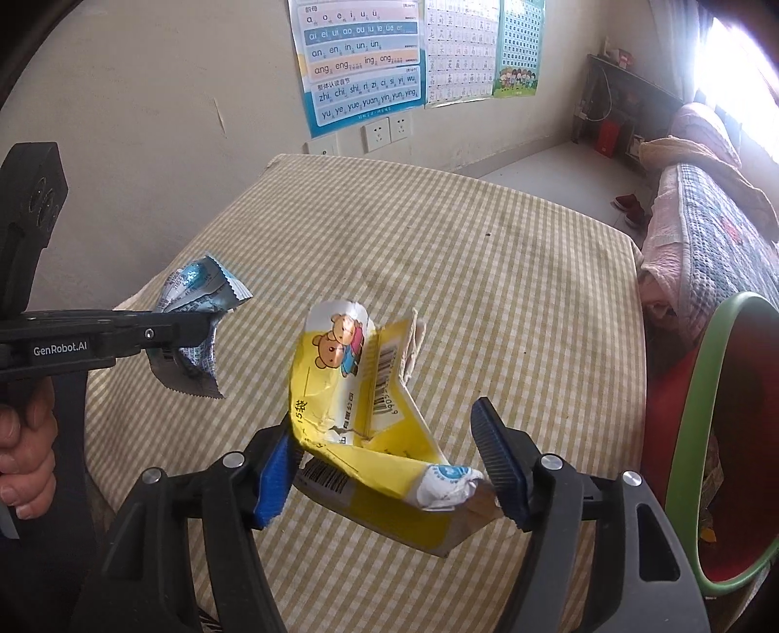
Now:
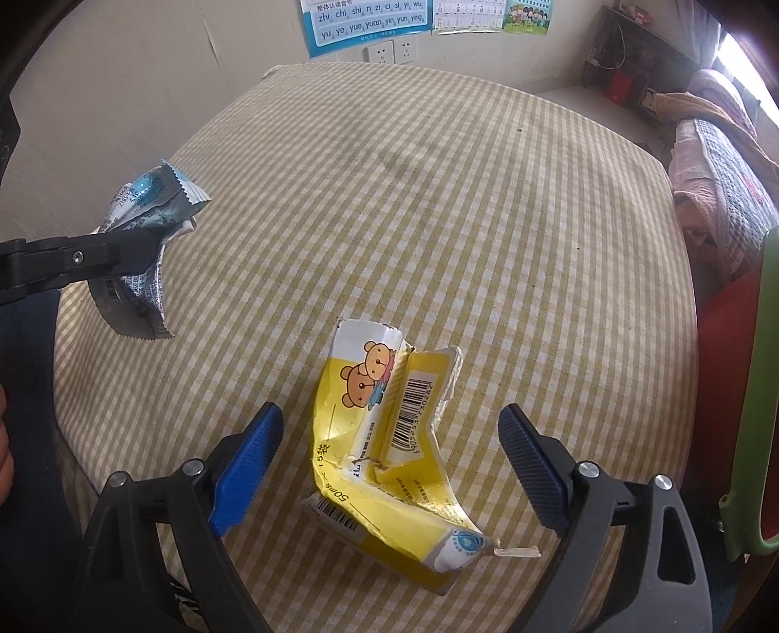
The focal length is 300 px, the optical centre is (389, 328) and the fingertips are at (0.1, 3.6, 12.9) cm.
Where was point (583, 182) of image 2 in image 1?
[540, 283]
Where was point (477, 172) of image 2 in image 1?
[443, 288]
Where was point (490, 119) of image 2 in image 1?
[462, 226]
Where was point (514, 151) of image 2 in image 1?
[480, 260]
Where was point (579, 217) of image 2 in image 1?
[531, 321]
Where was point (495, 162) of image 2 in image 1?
[460, 275]
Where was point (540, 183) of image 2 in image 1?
[498, 293]
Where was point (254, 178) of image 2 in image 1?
[261, 288]
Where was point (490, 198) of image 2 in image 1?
[451, 314]
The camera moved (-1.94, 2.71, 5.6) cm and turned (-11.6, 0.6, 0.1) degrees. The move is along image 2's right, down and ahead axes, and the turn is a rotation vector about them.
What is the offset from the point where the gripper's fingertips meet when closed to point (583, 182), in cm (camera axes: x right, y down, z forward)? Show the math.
Match in image 1: (540, 283)
Lens distortion: too large to triangulate
Estimated depth ≈ 18.8 cm
Right of the camera ≈ 16.0 cm
Down from the camera ≈ -12.0 cm
From the fingertips = (right, down, depth) - fingertips = (16.0, -12.0, 18.8) - (0.1, 3.6, 12.9) = (15.9, -15.6, 5.9) cm
Between the fingers? no
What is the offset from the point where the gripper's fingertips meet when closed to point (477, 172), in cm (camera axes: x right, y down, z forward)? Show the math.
Match in image 1: (443, 288)
Lens distortion: too large to triangulate
Estimated depth ≈ 19.0 cm
Right of the camera ≈ 6.4 cm
Down from the camera ≈ -11.3 cm
From the fingertips = (right, down, depth) - fingertips = (6.4, -11.3, 19.0) - (0.1, 3.6, 12.9) = (6.3, -14.9, 6.1) cm
Between the fingers? no
